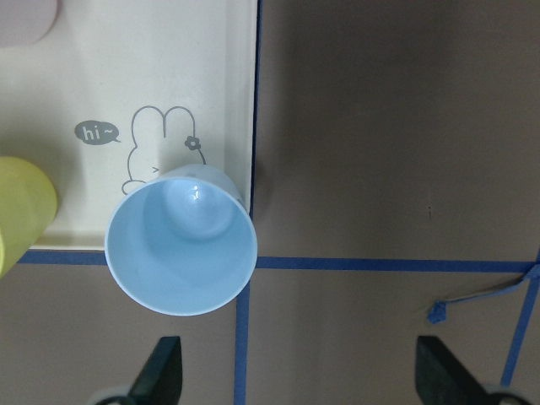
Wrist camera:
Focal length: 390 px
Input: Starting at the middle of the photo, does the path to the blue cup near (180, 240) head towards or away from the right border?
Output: away from
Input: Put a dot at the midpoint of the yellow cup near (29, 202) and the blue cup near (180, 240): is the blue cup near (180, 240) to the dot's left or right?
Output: right
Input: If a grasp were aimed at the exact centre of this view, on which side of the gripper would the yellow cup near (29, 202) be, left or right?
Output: left
